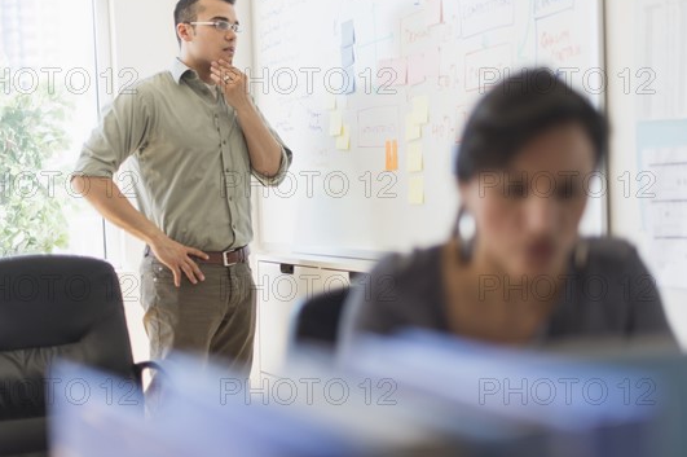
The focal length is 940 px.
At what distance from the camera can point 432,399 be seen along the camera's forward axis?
379 mm

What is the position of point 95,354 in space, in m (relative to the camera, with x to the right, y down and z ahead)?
(-0.62, 0.31, 2.35)

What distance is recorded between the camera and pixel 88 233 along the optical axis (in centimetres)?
412

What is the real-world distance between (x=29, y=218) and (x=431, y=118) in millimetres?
2019

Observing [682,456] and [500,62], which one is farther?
[500,62]

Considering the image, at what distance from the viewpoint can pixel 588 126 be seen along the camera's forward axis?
1.59 feet

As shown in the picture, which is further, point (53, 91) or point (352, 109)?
point (53, 91)

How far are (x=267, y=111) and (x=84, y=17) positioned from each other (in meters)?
0.98

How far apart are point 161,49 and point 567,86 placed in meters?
3.76

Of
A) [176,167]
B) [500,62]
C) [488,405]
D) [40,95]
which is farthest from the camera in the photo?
[40,95]

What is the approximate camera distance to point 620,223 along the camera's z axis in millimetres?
2152

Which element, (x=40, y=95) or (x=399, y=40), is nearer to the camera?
(x=399, y=40)

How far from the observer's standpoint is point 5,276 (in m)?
2.27

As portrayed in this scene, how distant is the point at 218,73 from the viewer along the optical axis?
119 inches

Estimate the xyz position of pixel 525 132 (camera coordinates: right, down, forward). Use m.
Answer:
(0.09, -0.05, 0.48)

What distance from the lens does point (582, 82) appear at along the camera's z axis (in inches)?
87.4

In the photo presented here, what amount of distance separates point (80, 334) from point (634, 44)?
4.92ft

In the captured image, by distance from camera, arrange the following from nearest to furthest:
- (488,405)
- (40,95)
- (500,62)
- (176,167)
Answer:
(488,405) → (500,62) → (176,167) → (40,95)

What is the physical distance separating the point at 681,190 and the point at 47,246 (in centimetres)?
286

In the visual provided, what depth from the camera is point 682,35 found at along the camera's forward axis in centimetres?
195

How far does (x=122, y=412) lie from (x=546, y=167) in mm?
238

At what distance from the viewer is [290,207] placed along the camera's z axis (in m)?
3.66

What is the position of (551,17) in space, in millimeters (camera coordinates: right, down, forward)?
(518, -524, 2325)
